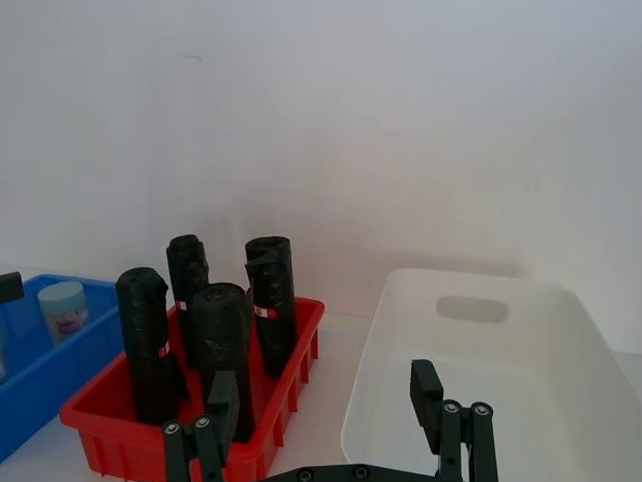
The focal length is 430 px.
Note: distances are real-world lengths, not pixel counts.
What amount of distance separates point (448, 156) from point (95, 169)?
52.0cm

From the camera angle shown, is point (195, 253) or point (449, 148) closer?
point (195, 253)

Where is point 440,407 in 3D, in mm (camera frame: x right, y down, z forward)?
(41, 57, 146)

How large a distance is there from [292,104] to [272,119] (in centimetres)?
3.4

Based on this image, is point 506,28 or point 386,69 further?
point 386,69

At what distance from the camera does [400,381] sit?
18.66 inches

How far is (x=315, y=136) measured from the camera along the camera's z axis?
0.544 m

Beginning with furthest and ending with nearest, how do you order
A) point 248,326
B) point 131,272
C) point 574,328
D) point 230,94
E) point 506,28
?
point 230,94 > point 506,28 > point 574,328 > point 131,272 > point 248,326

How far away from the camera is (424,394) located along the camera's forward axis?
15.2 cm

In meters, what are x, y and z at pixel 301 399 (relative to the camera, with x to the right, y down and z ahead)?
(-0.021, 0.172, 0.458)

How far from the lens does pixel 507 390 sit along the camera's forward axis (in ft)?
1.506

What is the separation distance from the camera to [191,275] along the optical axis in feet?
1.477

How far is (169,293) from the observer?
679 mm

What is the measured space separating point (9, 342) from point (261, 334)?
346 mm

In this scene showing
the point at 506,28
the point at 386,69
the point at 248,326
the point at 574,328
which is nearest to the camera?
the point at 248,326

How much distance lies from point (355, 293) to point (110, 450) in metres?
0.360

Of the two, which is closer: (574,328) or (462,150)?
(574,328)

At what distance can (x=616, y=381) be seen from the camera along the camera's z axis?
1.075ft

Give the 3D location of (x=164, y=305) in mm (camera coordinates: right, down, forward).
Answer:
(-141, 59, 380)

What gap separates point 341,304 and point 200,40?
1.324 feet

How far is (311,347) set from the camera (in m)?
0.505

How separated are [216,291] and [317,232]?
0.264 m

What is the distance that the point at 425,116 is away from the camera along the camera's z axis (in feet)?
1.644
